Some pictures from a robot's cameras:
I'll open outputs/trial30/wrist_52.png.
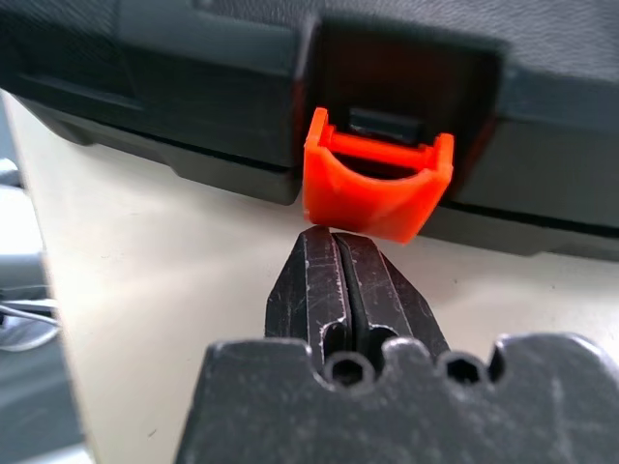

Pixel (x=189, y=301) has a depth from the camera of 12 centimeters.
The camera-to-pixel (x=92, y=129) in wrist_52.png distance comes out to 11 centimeters.
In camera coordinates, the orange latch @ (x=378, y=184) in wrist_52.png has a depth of 7 centimeters.
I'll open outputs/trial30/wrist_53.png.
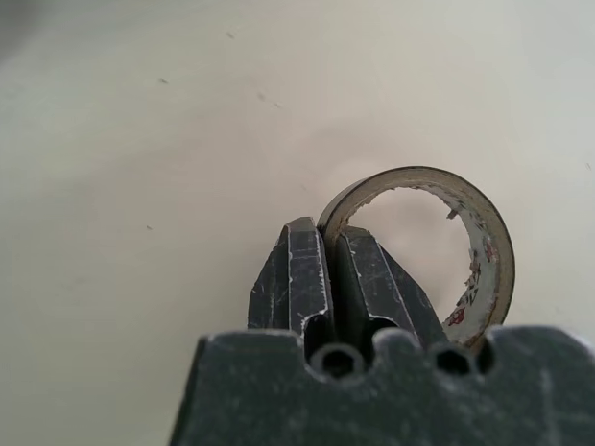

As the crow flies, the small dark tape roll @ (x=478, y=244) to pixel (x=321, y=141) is 6 centimeters.
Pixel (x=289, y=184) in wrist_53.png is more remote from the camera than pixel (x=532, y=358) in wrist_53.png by 6 centimeters.
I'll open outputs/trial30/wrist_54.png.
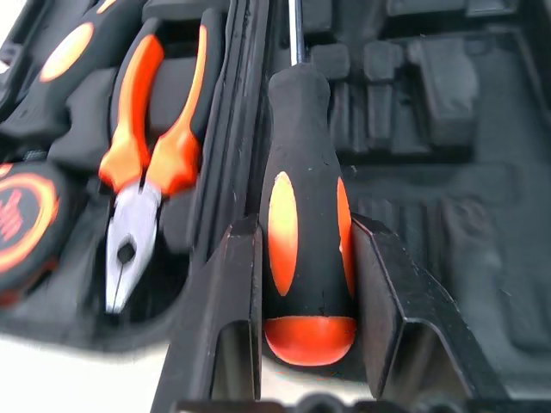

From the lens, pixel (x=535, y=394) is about 10 centimeters away.
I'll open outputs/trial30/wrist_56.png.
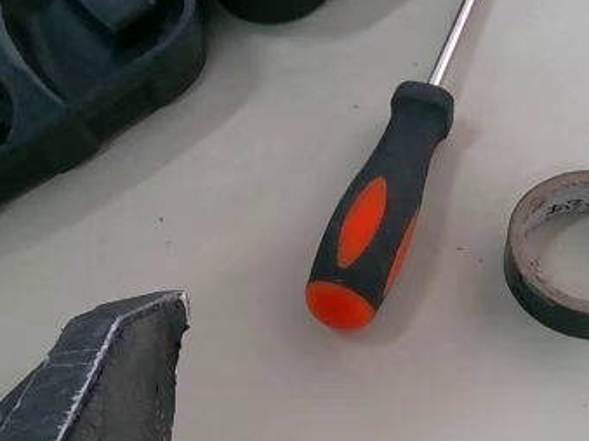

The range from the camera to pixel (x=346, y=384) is 20 centimeters.
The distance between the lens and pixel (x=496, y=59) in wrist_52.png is 6 centimeters.
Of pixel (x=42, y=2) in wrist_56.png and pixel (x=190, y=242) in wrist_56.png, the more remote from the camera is pixel (x=42, y=2) in wrist_56.png.
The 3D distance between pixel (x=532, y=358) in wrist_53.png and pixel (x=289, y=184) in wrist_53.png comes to 7 centimeters.
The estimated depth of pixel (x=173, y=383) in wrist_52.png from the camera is 11 centimeters.
